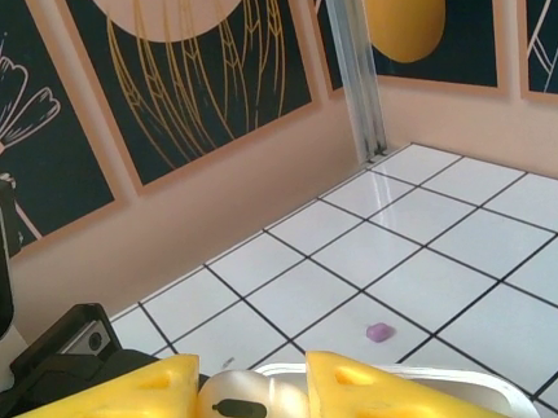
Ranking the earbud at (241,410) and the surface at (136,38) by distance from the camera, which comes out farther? surface at (136,38)
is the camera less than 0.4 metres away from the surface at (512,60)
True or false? false
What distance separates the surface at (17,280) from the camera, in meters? 0.634
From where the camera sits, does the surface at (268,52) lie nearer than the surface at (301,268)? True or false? false
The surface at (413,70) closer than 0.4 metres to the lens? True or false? false
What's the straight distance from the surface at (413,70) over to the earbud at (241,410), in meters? 0.761
